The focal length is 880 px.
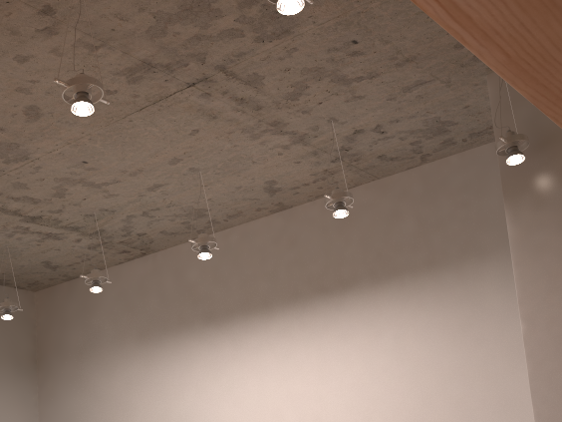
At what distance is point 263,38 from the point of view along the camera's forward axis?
11.4 ft

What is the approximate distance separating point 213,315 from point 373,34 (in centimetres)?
250

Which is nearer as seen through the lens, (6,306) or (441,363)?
(441,363)

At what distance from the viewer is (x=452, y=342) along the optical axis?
14.8ft

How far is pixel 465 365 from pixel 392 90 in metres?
1.44

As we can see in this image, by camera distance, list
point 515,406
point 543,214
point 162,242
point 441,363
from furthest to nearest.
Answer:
point 162,242 → point 441,363 → point 515,406 → point 543,214

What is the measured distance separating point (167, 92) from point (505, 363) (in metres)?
2.08

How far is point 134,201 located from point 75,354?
1752mm

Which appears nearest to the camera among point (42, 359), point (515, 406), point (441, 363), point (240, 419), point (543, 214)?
point (543, 214)

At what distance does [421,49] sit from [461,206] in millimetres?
1218

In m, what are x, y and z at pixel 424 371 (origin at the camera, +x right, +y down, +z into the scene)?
(0.75, 0.83, 4.55)

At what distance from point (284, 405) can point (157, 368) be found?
1069 mm

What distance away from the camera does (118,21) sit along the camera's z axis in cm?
328

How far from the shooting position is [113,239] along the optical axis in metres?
5.61

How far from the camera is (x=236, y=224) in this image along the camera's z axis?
554 cm

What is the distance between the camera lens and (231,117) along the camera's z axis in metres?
4.10

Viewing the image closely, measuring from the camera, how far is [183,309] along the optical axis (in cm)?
567

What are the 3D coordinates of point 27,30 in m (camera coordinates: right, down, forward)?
(-0.92, -0.65, 3.28)

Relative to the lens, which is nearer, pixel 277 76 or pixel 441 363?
pixel 277 76

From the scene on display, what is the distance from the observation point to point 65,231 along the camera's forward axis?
5385mm

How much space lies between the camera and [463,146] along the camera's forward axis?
4662 mm

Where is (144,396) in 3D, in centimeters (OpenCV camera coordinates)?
(-90, 122, 571)
